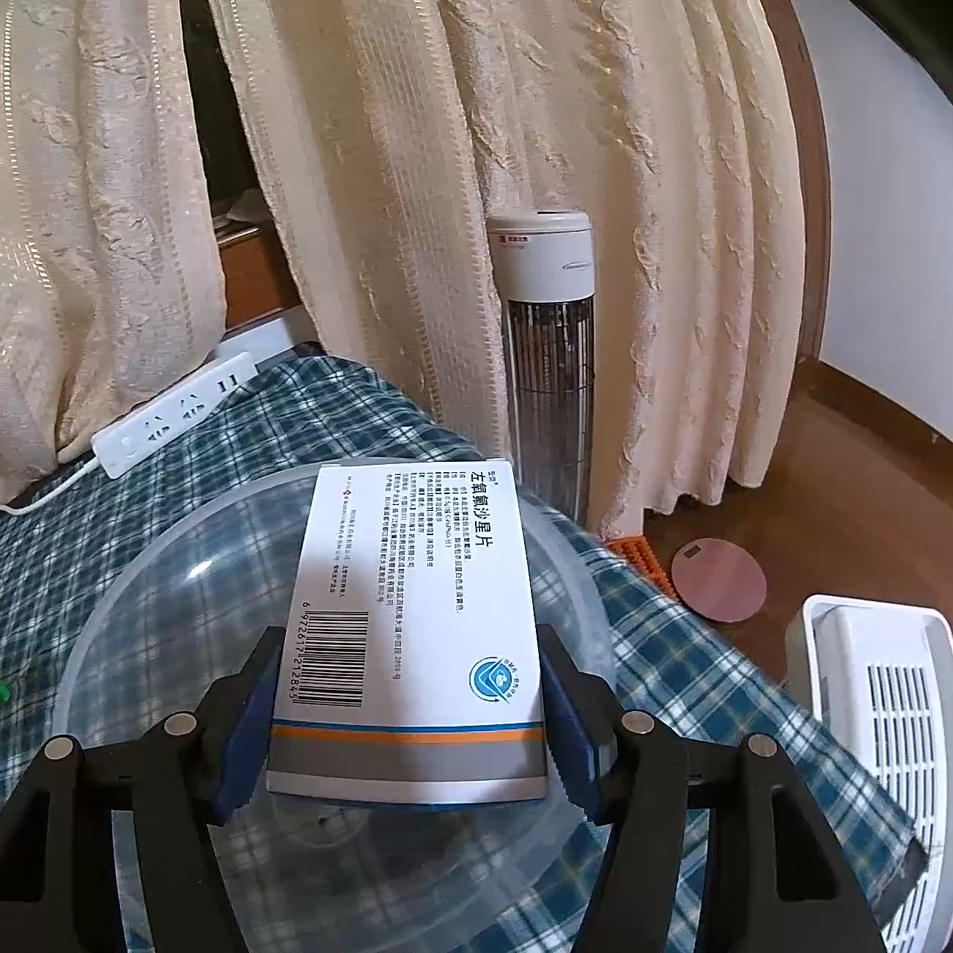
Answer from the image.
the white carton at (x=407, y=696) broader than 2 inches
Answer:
yep
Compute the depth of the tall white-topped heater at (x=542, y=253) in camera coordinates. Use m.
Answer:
0.402 meters
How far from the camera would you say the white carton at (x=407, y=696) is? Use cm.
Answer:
9.8 centimeters
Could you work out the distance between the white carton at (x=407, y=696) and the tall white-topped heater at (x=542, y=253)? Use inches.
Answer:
18.1 inches
